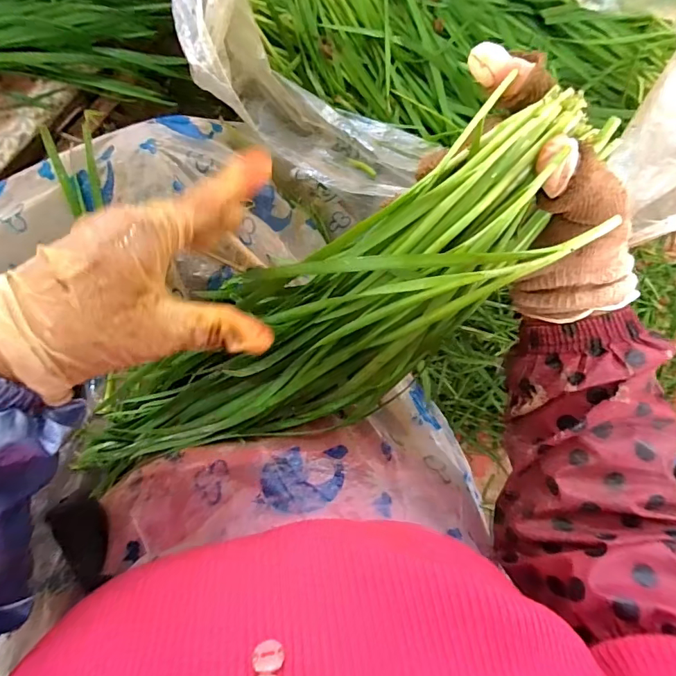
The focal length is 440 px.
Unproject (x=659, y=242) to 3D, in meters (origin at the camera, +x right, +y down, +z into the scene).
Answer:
(0.567, -0.169, 0.781)

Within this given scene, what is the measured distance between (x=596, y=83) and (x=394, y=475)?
0.488 metres

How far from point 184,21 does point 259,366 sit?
31.3cm

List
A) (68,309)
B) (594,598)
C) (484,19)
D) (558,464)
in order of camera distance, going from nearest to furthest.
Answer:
1. (68,309)
2. (594,598)
3. (558,464)
4. (484,19)

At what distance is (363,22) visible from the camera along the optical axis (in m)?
0.440

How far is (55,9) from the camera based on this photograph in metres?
0.472

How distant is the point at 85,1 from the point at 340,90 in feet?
0.991

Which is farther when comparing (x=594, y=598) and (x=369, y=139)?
(x=369, y=139)

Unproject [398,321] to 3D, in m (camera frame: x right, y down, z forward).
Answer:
(0.035, -0.010, 0.255)

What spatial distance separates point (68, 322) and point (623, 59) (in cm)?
59.9

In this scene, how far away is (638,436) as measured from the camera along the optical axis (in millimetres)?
269

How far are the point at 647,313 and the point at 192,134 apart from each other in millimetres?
786

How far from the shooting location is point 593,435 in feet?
0.886

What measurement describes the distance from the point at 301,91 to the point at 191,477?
1.158 feet

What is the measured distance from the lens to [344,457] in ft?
0.989

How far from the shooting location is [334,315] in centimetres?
26.9

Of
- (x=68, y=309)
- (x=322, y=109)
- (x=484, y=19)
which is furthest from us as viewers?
(x=484, y=19)

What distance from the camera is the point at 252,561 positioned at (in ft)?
0.709

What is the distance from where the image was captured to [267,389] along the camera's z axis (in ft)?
1.004

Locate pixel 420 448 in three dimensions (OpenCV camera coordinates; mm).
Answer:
(64, 86, 343)

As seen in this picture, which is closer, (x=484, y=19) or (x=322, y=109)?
(x=322, y=109)

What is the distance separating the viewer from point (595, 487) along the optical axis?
271mm

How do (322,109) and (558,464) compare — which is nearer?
(558,464)
